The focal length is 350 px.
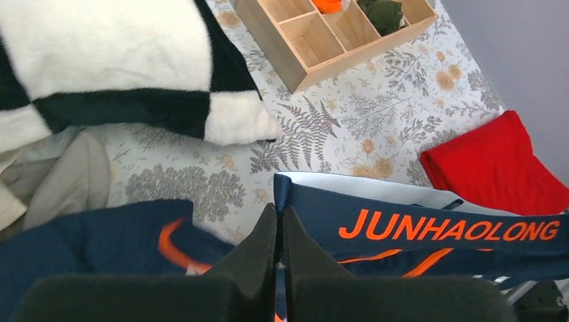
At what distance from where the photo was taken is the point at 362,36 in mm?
537

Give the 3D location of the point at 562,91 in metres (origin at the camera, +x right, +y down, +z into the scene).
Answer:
(0.510, -0.127, 0.629)

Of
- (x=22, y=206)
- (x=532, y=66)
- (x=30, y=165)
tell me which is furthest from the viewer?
(x=532, y=66)

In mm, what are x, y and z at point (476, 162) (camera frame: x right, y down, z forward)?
(300, 3, 540)

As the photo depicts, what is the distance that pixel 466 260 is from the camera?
0.277 metres

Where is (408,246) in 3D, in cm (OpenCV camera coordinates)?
(7.2, 5.0, 20.0)

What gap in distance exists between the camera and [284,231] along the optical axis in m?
0.111

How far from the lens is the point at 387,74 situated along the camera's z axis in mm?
579

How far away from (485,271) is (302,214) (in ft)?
0.716

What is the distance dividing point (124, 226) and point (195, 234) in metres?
0.071

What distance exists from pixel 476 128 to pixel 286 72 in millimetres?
349

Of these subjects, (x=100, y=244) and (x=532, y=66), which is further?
(x=532, y=66)

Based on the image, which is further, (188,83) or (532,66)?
(532,66)

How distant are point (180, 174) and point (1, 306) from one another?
0.194 meters

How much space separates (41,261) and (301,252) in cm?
29.6

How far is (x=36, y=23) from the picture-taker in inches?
9.55

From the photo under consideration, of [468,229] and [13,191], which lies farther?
[13,191]

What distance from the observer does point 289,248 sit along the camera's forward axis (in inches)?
3.74

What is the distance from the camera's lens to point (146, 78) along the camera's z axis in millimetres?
296

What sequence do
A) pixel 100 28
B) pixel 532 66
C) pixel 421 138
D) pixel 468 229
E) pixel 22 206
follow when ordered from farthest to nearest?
pixel 532 66, pixel 421 138, pixel 22 206, pixel 100 28, pixel 468 229

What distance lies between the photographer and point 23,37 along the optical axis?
0.242 metres

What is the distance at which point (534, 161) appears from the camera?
0.597 m

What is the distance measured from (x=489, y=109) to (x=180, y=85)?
22.77 inches
